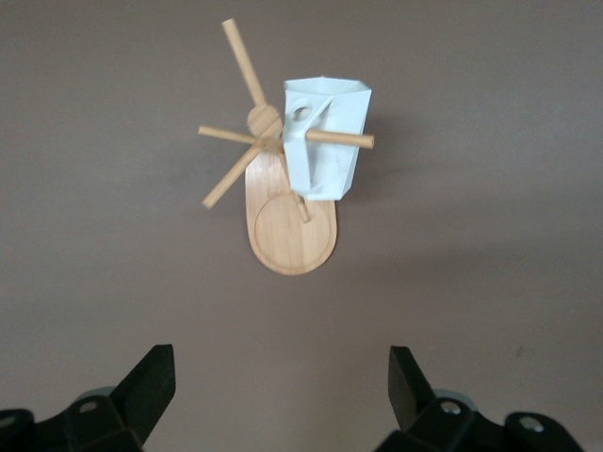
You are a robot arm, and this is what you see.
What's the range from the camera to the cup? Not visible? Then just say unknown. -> 0.32 metres
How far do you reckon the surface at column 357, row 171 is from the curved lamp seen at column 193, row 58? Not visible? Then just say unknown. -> unknown
